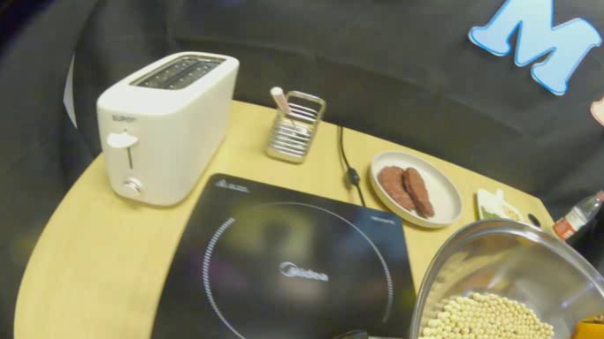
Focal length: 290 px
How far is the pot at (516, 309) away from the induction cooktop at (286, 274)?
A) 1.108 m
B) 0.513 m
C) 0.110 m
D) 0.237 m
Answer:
D)
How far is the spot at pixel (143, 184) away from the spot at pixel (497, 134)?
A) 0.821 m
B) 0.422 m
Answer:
A)
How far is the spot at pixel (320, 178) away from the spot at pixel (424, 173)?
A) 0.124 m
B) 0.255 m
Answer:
B)
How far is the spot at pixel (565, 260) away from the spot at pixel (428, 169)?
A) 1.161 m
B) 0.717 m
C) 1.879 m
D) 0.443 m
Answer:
D)
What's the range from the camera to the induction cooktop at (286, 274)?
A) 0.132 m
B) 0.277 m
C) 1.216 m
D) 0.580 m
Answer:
B)
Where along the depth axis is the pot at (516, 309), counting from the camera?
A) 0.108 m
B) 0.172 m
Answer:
B)
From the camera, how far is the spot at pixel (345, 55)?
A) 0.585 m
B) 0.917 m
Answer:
A)
